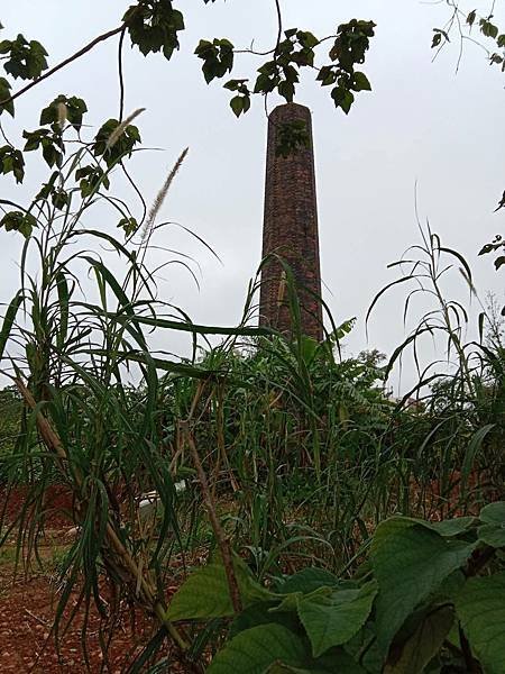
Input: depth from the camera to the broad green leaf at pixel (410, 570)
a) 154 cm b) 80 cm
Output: a) 154 cm
